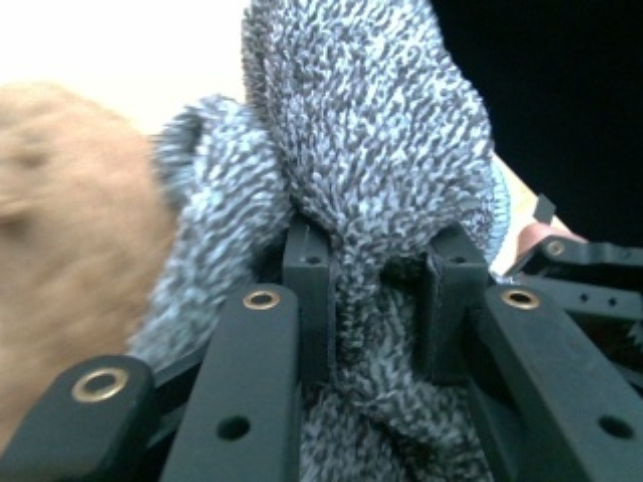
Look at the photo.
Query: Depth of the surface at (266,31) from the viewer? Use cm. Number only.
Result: 9.9
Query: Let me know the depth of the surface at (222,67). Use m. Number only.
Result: 0.303
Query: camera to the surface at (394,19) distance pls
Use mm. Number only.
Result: 88
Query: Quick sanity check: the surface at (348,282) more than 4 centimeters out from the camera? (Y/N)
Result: Y
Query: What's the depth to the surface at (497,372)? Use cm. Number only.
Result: 7.0
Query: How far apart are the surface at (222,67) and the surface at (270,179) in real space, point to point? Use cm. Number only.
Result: 24.4
